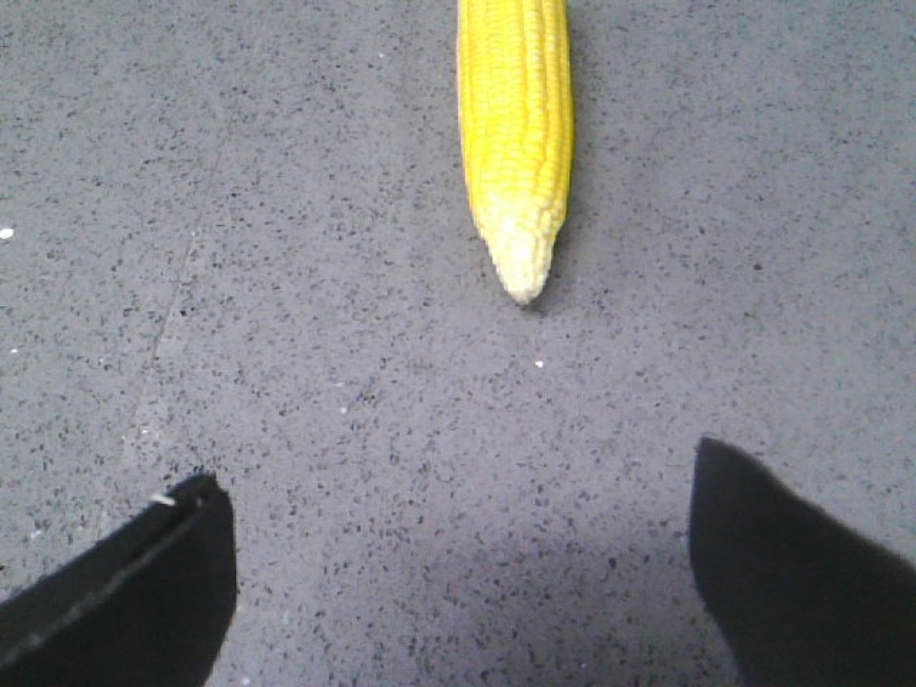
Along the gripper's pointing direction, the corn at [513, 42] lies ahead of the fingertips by 218mm.
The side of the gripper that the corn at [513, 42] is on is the right.
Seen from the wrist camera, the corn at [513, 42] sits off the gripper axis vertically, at 78mm up.
